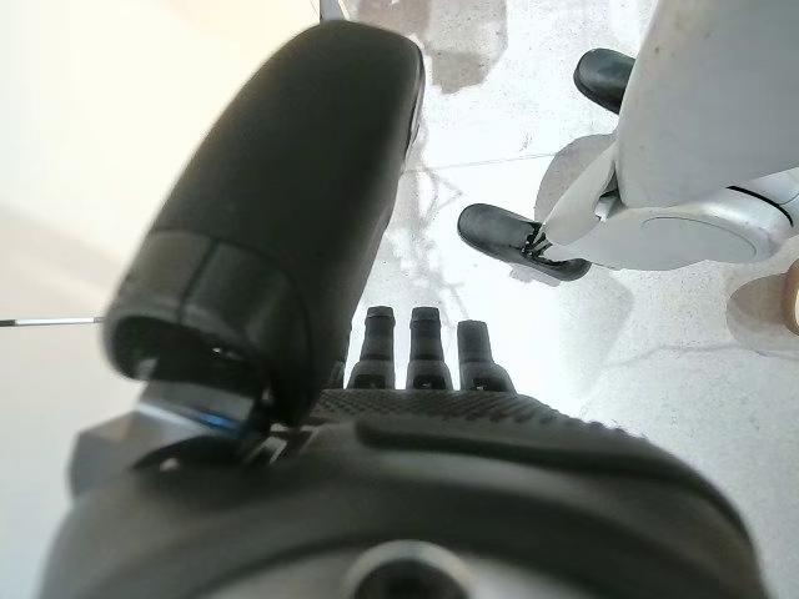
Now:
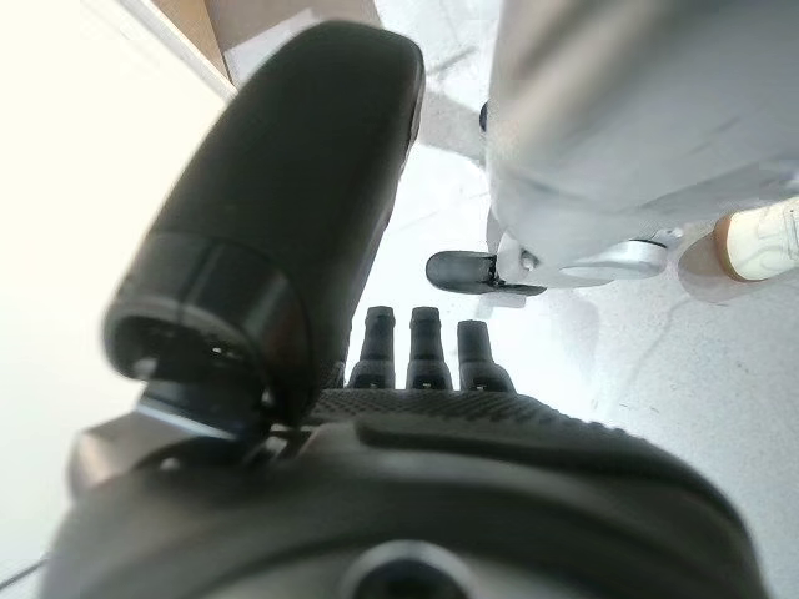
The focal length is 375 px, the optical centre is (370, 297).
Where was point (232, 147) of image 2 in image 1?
on the gripper
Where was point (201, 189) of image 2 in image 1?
on the gripper
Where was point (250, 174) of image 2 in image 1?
on the gripper
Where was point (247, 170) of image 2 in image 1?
on the gripper
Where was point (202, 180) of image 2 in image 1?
on the gripper
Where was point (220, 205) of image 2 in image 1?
on the gripper
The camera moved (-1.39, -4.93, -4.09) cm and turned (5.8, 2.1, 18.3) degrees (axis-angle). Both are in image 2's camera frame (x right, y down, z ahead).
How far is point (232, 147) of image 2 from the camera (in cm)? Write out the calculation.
Same point in image 1: it moves with the camera, so can't triangulate
Depth ≈ 6.1 cm
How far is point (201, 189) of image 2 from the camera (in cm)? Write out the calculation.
Same point in image 1: it moves with the camera, so can't triangulate
Depth ≈ 5.8 cm
